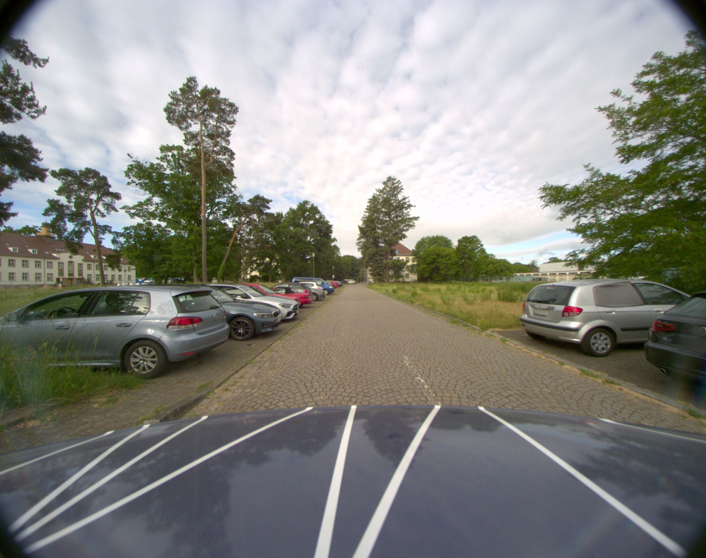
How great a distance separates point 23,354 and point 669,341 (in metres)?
8.62

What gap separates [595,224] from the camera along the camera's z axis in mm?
8457

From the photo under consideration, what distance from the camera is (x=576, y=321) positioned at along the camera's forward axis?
479 cm

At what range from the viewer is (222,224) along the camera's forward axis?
50639 millimetres

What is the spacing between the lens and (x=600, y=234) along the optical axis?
7.28 meters

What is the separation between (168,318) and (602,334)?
8.05m

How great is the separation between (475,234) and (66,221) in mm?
77236

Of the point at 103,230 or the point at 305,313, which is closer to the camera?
the point at 305,313

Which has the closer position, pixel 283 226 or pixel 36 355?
pixel 36 355

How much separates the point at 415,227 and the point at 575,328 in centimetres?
6629

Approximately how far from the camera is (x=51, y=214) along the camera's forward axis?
3939cm

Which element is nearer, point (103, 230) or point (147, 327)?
point (147, 327)

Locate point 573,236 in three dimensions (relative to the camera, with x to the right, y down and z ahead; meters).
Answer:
(6.31, -1.32, 7.15)

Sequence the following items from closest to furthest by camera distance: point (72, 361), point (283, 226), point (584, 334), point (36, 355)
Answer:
point (72, 361) → point (36, 355) → point (584, 334) → point (283, 226)

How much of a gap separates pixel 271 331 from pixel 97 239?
188 ft

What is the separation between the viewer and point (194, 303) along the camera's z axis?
4.68 m

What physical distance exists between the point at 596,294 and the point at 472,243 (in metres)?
56.0

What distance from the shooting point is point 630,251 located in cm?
827

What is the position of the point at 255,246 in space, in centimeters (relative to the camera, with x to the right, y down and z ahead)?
(-2074, -725, 5200)

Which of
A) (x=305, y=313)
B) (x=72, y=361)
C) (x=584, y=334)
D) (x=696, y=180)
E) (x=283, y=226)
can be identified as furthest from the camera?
(x=283, y=226)

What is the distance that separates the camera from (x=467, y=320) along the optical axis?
364 inches

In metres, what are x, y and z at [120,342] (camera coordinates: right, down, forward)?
(-3.59, 0.92, 3.81)

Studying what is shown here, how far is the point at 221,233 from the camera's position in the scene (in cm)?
5069
